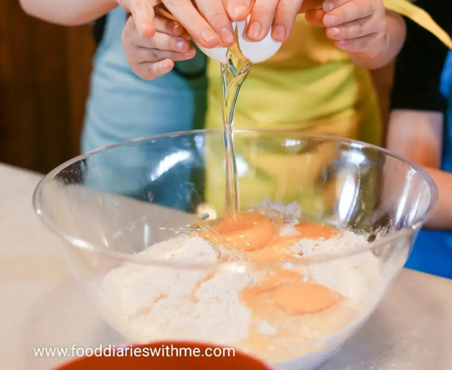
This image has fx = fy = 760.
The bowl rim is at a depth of 45.8 cm.
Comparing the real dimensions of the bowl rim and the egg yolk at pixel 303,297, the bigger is the bowl rim.
